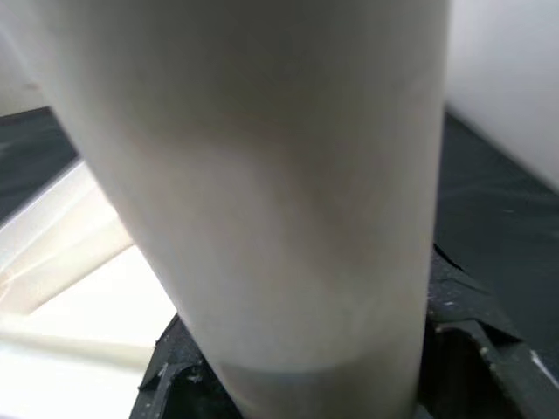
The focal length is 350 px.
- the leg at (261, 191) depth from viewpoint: 1.8 inches.
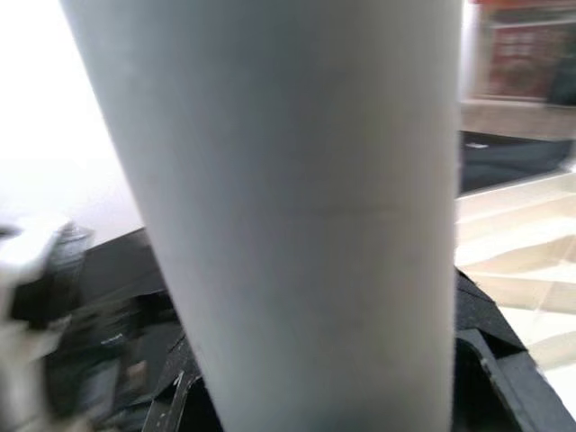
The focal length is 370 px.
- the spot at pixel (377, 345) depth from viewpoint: 2.5 inches.
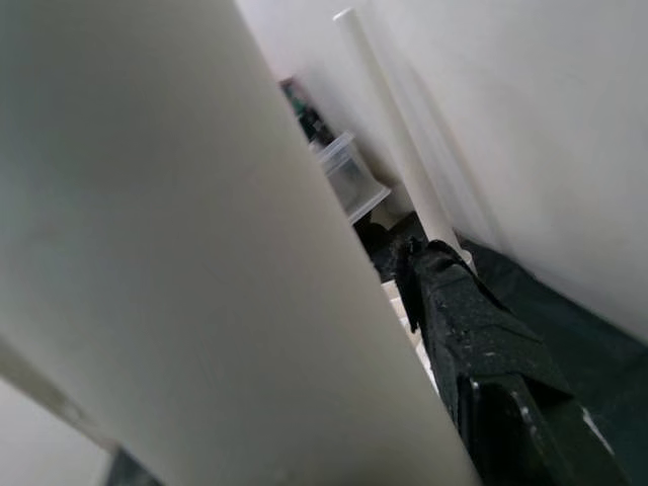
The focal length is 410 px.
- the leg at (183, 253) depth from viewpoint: 2.4 inches.
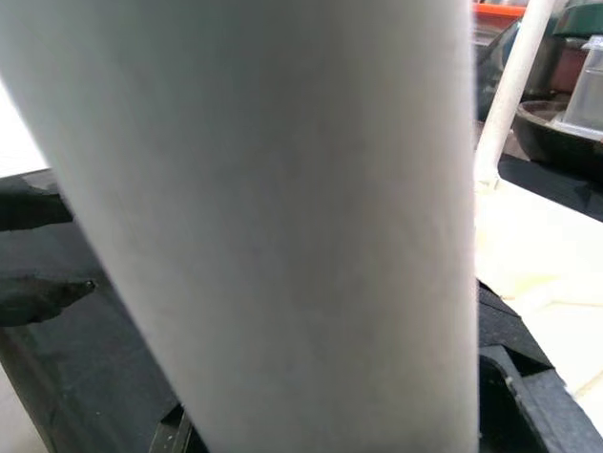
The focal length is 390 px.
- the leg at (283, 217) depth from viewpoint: 1.9 inches.
